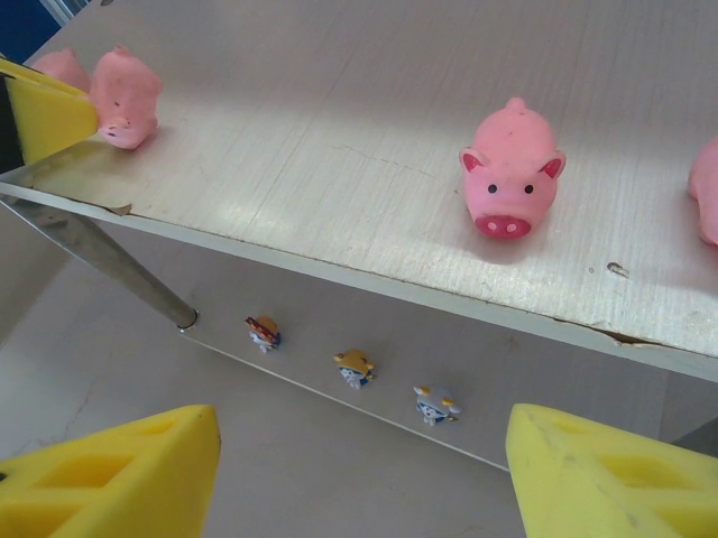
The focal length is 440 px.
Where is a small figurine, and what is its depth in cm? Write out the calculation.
Pixel: (434, 402)
Edges: (416, 407), (453, 402)
Size in pixels = sqrt((453 - 416)**2 + (407 - 402)**2) = 37 px
Physical size ~ 3.3 cm
Depth = focal length * physical size / size in pixels = 440 * 3.3 / 37 = 39.2 cm
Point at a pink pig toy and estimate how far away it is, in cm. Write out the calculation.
Pixel: (514, 163)
Edges: (472, 217), (550, 125)
Size in pixels = sqrt((550 - 472)**2 + (217 - 125)**2) = 121 px
Physical size ~ 4.1 cm
Depth = focal length * physical size / size in pixels = 440 * 4.1 / 121 = 14.9 cm
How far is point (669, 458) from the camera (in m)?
0.068
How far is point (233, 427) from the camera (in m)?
0.508
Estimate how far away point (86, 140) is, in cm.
25.2
